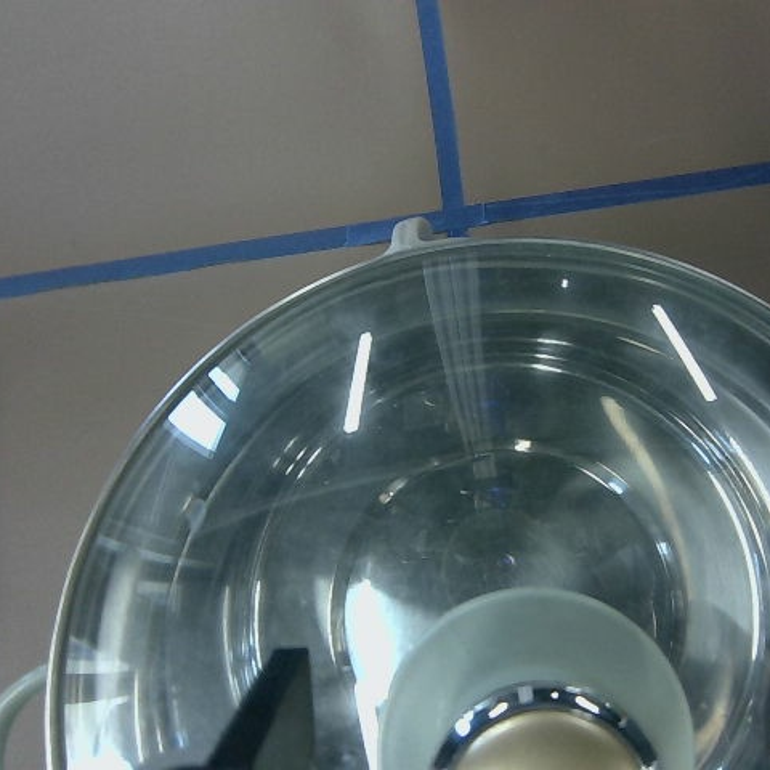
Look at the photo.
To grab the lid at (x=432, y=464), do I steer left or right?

left

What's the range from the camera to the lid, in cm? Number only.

27.6

